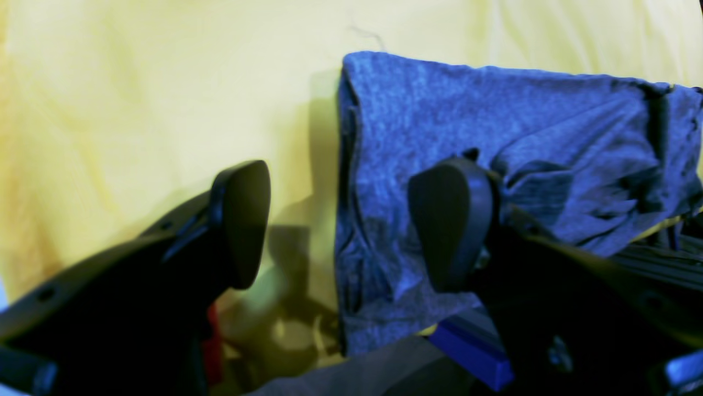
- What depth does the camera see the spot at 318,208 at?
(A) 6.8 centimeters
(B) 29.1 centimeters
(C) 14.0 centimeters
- C
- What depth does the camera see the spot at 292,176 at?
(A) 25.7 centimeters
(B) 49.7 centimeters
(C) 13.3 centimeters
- C
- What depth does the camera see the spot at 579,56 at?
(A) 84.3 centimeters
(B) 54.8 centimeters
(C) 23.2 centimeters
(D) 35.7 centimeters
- C
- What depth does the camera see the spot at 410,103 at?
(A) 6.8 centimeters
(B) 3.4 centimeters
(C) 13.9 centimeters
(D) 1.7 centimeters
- C
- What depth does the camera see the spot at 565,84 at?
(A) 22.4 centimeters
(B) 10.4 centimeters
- A
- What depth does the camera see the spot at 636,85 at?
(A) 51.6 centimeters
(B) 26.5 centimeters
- B
